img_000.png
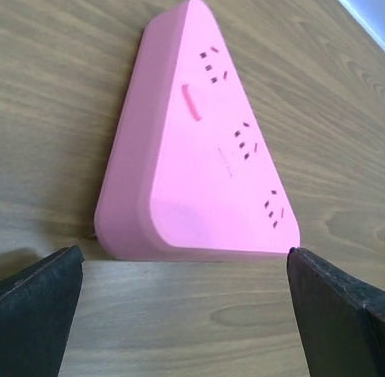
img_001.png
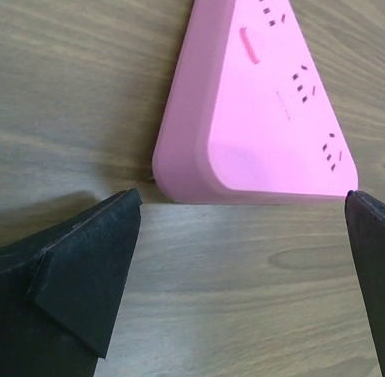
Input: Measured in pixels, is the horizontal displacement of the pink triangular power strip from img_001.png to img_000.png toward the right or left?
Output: left
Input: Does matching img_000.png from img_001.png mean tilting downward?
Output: no
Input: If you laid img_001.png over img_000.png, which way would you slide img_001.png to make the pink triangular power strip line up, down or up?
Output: down
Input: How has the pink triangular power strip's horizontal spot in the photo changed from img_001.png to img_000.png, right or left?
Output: left
